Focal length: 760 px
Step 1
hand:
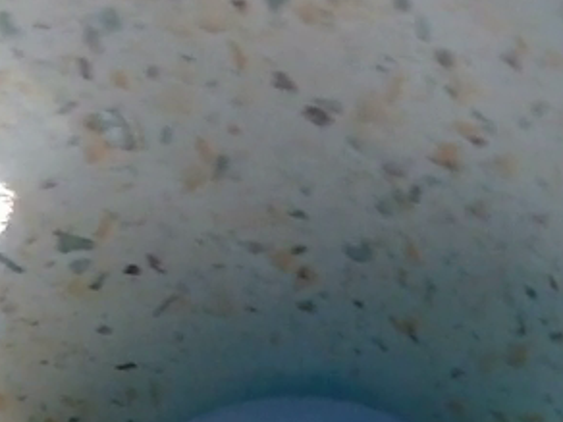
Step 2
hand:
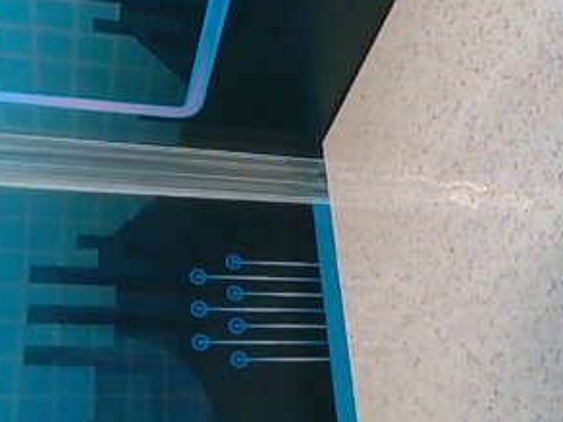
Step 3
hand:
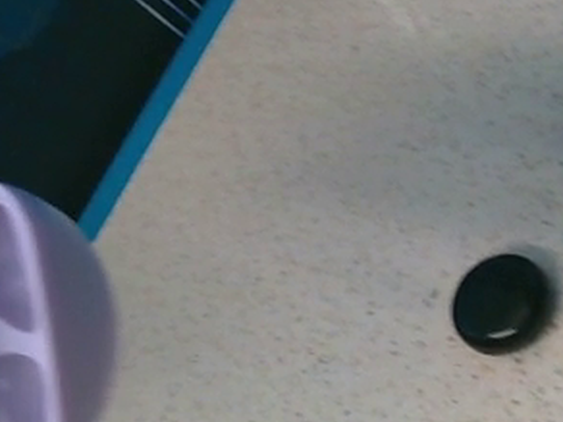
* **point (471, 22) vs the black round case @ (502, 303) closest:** black round case @ (502, 303)
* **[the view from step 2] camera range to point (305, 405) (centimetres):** 75.9
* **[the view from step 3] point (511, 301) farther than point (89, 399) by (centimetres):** 22.9
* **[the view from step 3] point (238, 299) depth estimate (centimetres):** 50.8
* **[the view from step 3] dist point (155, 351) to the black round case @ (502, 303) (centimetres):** 28.5
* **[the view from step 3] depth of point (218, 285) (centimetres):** 53.2
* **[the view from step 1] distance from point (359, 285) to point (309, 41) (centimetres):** 2.7
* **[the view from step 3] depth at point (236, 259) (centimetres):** 53.3
